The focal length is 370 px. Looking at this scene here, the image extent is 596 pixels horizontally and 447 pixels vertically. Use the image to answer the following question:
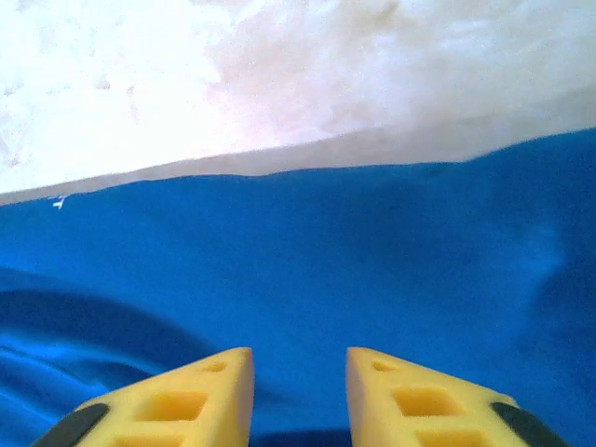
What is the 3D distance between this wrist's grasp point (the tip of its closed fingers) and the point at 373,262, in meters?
0.063

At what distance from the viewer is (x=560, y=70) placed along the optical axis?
0.130 m

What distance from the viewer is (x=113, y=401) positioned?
0.065 meters

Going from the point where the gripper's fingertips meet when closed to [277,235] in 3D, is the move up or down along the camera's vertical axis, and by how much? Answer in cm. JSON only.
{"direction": "up", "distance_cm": 3.2}

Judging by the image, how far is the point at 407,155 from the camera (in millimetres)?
149

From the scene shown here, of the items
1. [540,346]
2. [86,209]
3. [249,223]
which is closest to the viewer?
[540,346]

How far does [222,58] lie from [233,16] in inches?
0.78

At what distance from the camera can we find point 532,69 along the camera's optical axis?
133 millimetres

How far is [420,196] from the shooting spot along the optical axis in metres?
0.135

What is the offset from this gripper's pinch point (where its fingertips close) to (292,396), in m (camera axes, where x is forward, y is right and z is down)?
(0.072, -0.003, 0.041)

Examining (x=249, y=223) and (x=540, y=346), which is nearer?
(x=540, y=346)

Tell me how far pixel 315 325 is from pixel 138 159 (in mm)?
128

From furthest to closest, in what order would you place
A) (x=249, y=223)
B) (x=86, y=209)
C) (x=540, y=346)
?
(x=86, y=209) → (x=249, y=223) → (x=540, y=346)

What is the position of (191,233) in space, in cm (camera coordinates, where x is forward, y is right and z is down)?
(17.0, -5.0, 0.3)

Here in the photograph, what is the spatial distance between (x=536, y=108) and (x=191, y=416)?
0.149m

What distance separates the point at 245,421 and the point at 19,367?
0.218 meters

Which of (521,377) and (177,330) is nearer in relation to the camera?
(521,377)

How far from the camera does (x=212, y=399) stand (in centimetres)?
6.6

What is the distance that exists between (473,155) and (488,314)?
6.0cm

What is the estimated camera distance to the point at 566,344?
123 millimetres

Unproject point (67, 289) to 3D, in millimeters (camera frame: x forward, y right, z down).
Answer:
(196, -125, 33)

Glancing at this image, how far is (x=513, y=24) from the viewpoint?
13.4 cm

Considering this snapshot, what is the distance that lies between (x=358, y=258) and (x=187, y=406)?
0.091m

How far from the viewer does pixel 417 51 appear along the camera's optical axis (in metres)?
0.146

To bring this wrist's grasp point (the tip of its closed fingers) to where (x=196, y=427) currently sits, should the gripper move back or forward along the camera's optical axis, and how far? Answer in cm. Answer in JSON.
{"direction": "back", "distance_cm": 3.6}

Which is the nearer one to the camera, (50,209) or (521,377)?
(521,377)

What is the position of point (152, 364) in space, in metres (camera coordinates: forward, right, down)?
(0.179, -0.072, 0.067)
